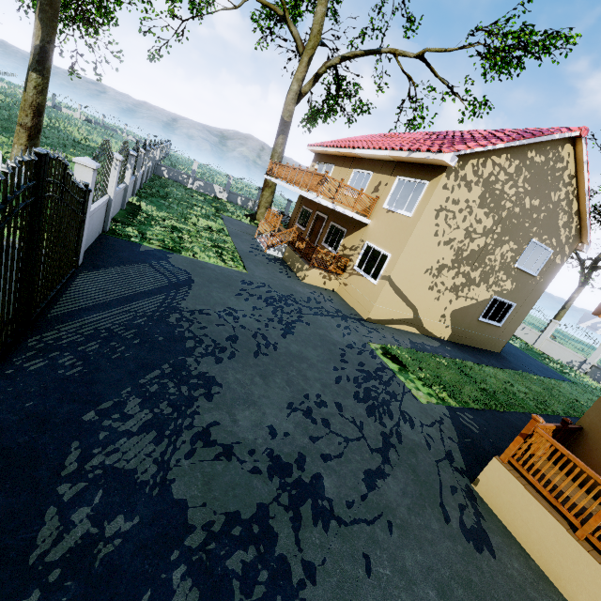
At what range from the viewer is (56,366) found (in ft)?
15.1

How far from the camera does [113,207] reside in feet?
36.5

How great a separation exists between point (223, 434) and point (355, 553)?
237 centimetres

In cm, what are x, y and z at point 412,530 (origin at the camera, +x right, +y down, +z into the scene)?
(167, 342, 448)

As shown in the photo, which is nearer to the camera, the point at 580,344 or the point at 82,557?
the point at 82,557

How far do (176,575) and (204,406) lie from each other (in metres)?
2.32

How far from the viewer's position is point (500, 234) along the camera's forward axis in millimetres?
13086

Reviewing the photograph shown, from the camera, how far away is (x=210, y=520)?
11.6 feet

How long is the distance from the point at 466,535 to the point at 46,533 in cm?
561

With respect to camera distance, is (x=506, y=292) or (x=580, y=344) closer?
(x=506, y=292)

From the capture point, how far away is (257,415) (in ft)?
17.5

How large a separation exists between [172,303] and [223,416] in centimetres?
382

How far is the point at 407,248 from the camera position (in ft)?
38.6

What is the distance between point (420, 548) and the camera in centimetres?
425

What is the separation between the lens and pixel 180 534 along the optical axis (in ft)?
10.8

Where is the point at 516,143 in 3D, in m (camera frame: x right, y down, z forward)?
(7.84, -5.70, 10.88)

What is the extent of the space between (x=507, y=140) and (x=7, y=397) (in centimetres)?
1482

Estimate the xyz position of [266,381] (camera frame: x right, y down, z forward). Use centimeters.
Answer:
(-72, 171, 631)

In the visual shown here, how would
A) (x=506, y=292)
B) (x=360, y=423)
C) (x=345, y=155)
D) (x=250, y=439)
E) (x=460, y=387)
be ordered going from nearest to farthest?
(x=250, y=439) → (x=360, y=423) → (x=460, y=387) → (x=506, y=292) → (x=345, y=155)

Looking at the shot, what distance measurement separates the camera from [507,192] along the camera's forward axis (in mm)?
12164

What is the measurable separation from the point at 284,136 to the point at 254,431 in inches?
910

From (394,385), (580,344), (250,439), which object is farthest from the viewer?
(580,344)

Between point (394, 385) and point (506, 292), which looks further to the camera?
point (506, 292)
